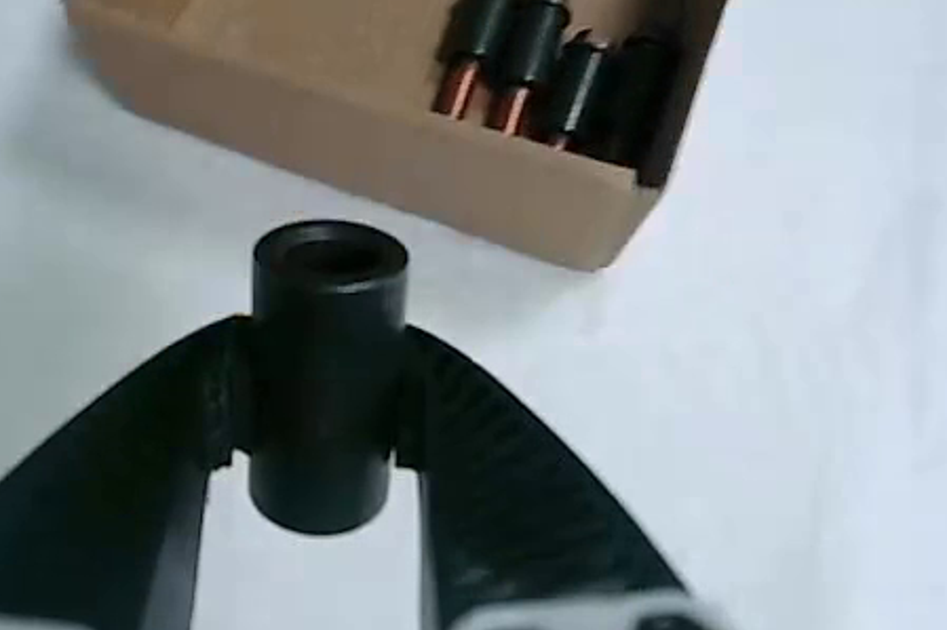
How wide should I open the fingers to get around the black sleeve? Use cm. Round it. Spell it out. -> two centimetres
From this vantage point, how far off is the black sleeve? Use cm. Round it. Spell it out. -> twelve centimetres
What's the physical length of the black sleeve? Use cm. Round it. Spell it out. -> five centimetres
